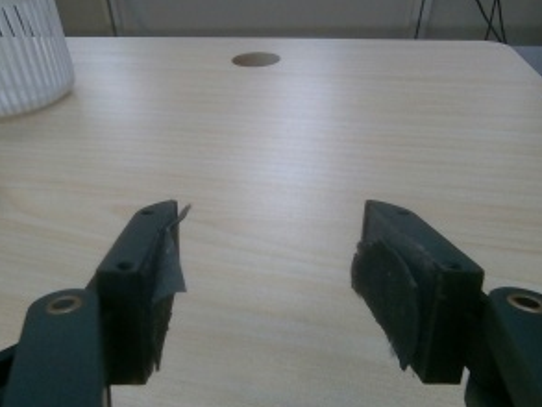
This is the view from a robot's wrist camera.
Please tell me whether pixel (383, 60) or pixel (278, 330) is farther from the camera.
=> pixel (383, 60)
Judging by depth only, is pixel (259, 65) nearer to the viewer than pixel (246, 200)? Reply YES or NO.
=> NO.
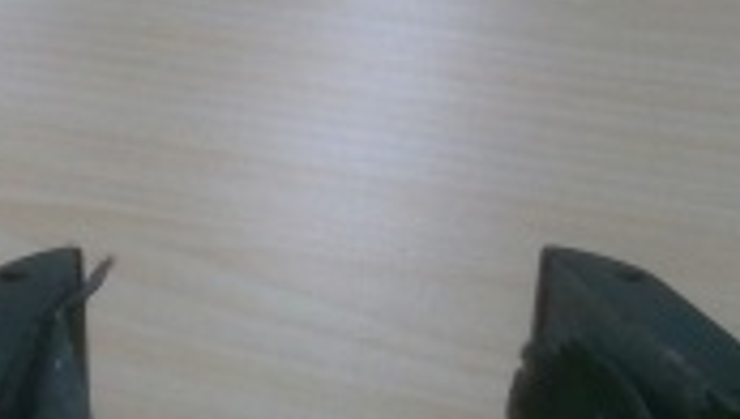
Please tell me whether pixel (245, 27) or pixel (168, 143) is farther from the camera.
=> pixel (245, 27)
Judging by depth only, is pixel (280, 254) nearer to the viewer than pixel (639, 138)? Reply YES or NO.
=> YES.
